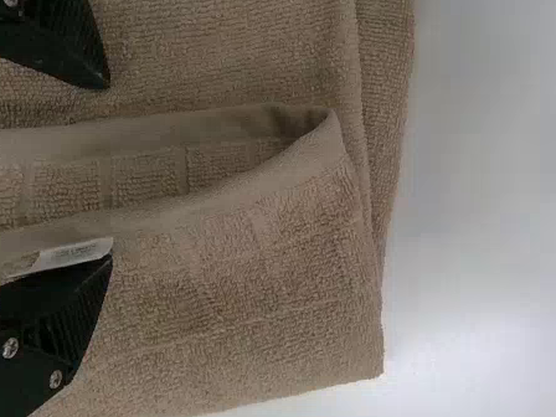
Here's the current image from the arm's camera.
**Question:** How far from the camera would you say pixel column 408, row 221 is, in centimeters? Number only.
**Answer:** 26.5

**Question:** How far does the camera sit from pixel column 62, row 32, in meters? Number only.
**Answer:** 0.143

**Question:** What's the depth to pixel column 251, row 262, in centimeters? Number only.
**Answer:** 21.0

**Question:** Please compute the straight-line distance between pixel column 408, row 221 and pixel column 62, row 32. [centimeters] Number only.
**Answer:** 19.2

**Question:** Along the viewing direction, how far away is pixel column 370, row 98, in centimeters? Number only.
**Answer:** 23.0

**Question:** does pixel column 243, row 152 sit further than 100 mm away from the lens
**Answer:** Yes

